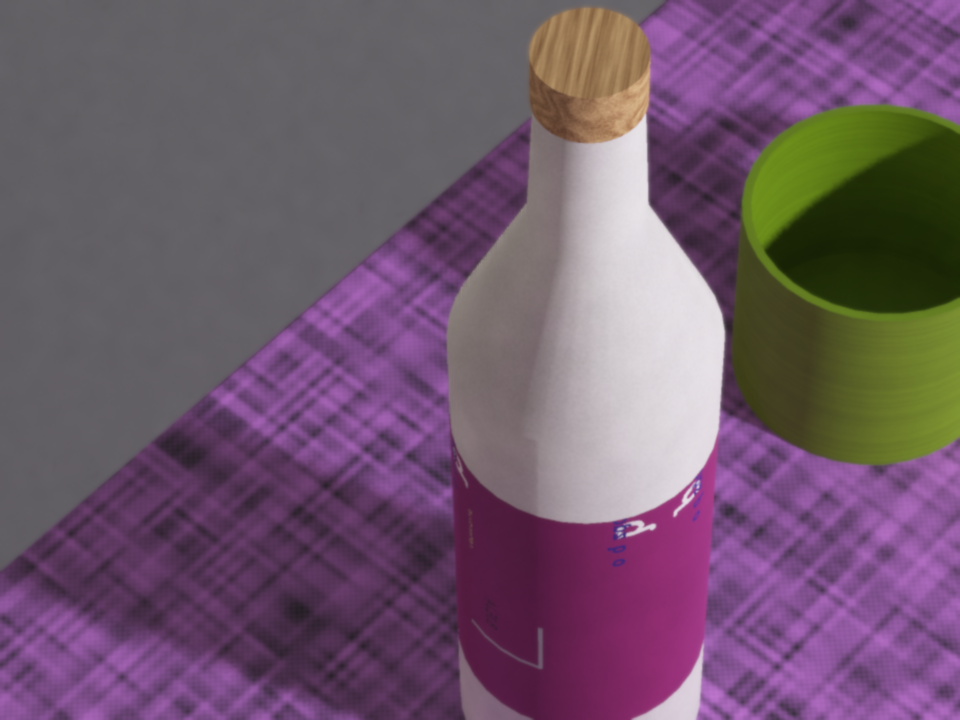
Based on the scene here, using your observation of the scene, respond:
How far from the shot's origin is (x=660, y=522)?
3.118 ft

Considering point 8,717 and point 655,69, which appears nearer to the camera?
point 8,717

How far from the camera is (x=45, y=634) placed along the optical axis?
3.603ft

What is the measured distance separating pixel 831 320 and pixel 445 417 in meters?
0.145

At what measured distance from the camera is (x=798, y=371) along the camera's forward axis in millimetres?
1105

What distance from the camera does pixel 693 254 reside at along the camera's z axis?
1.187 meters

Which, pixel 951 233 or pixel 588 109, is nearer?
pixel 588 109

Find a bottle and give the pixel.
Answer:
(584,414)

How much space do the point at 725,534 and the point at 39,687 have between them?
22.7 cm

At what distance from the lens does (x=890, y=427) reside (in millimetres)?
1116

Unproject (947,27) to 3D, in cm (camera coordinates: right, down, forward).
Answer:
(17.1, -12.2, 124.9)

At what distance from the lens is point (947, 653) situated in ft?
3.571

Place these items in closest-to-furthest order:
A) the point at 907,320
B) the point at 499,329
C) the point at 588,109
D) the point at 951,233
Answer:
1. the point at 588,109
2. the point at 499,329
3. the point at 907,320
4. the point at 951,233

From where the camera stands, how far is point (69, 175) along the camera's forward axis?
2.334 m

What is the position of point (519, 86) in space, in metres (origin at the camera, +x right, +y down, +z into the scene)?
(0.027, -0.190, 2.375)

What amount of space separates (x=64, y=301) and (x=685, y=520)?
4.436ft

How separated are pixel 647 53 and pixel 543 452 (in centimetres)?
12.8

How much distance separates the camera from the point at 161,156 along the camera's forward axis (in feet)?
7.685
